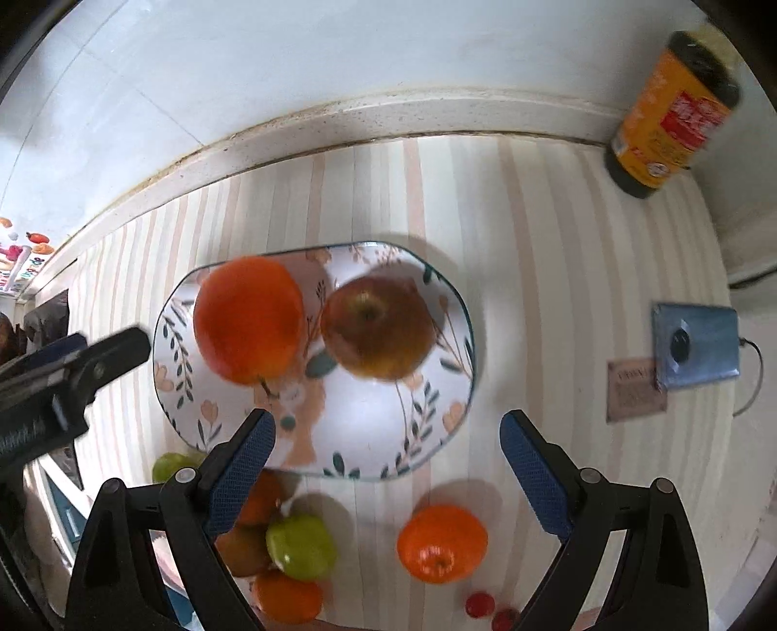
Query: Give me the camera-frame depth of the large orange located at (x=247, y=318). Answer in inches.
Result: 6 inches
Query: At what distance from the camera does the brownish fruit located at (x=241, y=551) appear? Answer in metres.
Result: 0.17 metres
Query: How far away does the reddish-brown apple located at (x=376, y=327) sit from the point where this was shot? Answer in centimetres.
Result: 15 centimetres
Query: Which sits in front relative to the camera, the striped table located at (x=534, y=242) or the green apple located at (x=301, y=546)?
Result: the green apple
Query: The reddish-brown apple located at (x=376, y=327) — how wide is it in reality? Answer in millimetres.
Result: 58 millimetres
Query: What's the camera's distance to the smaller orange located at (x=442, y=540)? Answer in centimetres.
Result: 15 centimetres
